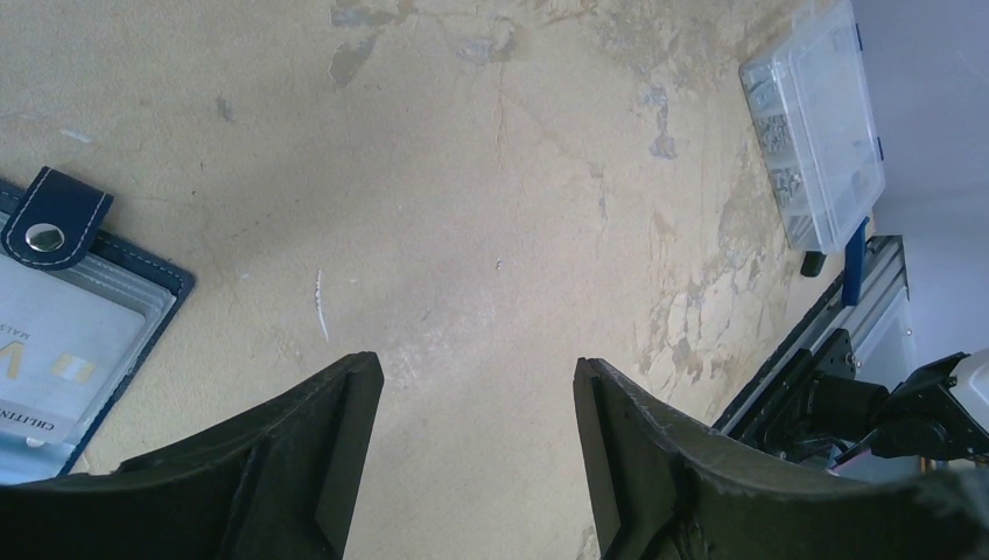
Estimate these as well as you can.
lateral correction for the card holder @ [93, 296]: left
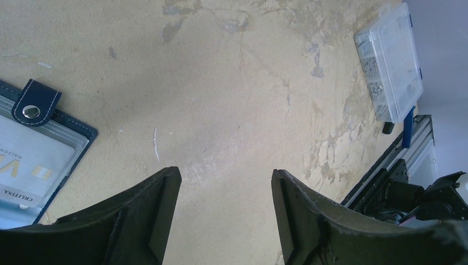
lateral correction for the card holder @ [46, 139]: left
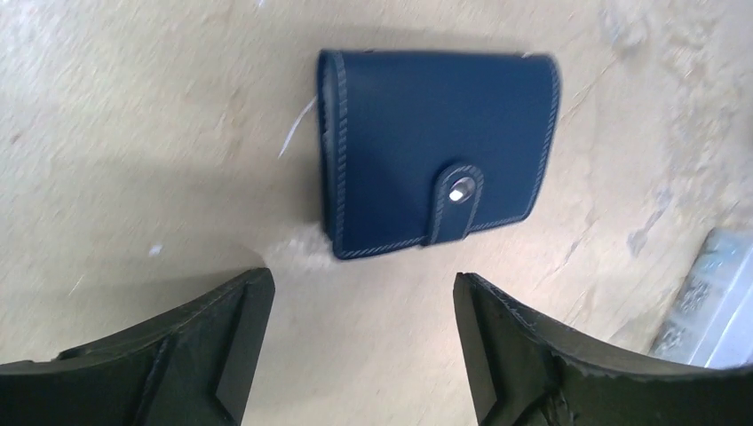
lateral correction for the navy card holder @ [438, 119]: right
